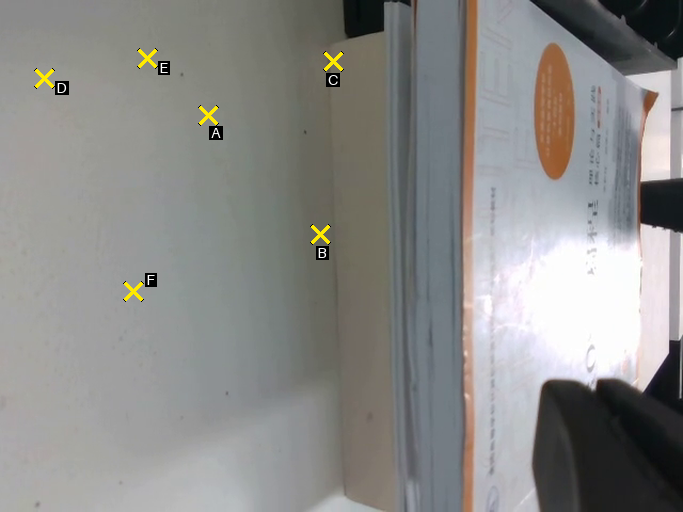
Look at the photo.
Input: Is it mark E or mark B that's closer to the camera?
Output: Mark E
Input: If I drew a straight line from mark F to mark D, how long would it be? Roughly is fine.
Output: About 69 mm
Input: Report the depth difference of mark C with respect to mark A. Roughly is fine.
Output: About 51 mm
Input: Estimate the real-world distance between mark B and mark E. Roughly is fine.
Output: About 105 mm
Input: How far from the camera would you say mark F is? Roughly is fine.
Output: About 209 mm
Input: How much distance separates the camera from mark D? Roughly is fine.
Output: About 187 mm
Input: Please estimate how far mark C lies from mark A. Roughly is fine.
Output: About 77 mm
